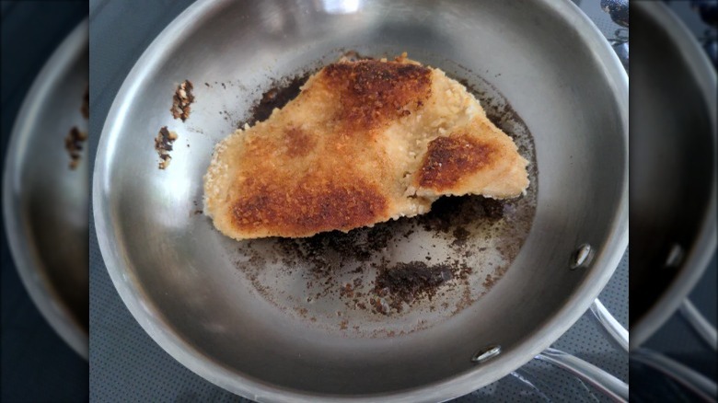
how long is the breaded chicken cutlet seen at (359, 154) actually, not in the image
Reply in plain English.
End to end, the breaded chicken cutlet seen at (359, 154) spans about 17.5 centimetres.
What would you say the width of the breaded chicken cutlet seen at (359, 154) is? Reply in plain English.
Width-wise, the breaded chicken cutlet seen at (359, 154) comes in at 9.7 centimetres.
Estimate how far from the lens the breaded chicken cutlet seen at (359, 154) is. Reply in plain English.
The scene depth at the breaded chicken cutlet seen at (359, 154) is 40.3 centimetres.
